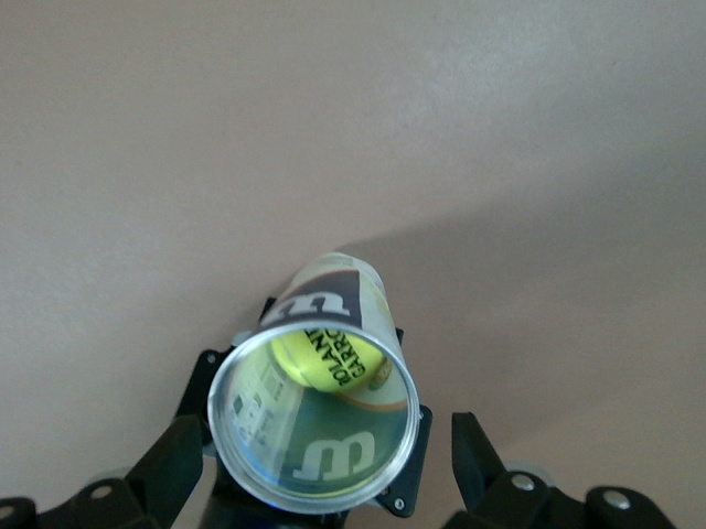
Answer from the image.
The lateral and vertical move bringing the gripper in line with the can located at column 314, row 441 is 1 centimetre left and 2 centimetres down.
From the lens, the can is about 18 centimetres away.
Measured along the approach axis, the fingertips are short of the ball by 4 centimetres.
